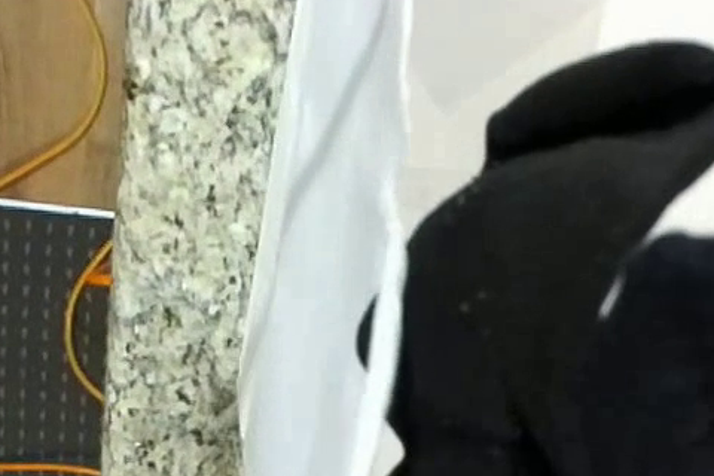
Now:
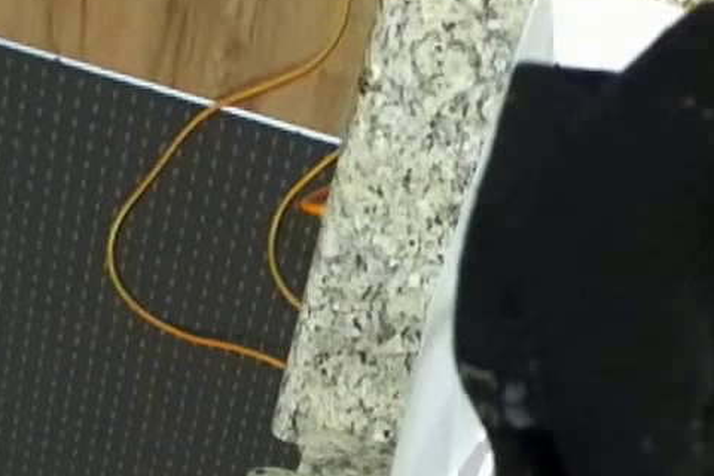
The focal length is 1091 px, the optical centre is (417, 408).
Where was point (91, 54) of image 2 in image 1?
out of view
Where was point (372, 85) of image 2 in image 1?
[142, 86]
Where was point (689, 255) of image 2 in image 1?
moved
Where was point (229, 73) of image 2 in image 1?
out of view
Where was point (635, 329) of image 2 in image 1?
moved
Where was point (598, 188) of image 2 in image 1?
moved
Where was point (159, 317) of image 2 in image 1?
out of view
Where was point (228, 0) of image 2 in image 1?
out of view
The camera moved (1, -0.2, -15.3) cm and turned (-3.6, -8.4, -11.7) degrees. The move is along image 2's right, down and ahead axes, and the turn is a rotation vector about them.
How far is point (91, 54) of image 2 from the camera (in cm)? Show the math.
In image 1: out of view, so can't triangulate
Depth by eye ~ 150.2 cm
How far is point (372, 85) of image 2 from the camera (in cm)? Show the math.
In image 1: (142, 86)
Lens distortion: small
Corrected for the turn = (142, 86) rotated by (3.6, 8.4, 11.7) degrees = (379, -15)
Disparity in y = -15 - 85 = -100 px
Pixels from centre = -15 - 408 = -423 px
Depth = (focal length * move down - pixels from centre * move ahead) / disparity = (1091 * (-0.2) - (-423) * (-15.3)) / (-100) = (-218.2 - 6471.9) / (-100) = -6690.1 / (-100) = 66.9 cm
